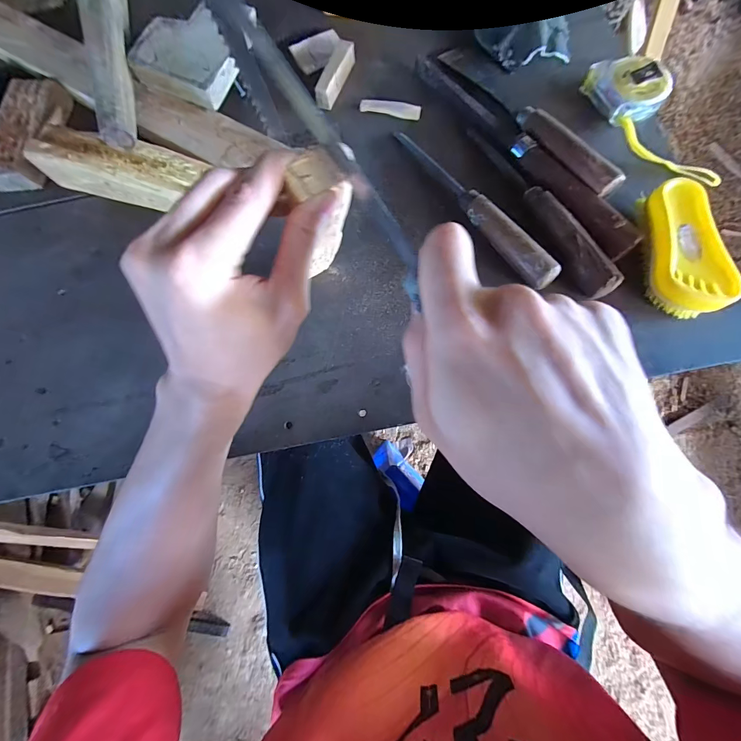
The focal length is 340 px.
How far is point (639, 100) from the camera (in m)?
0.341
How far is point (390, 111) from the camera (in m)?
0.388
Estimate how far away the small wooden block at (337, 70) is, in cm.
38.9
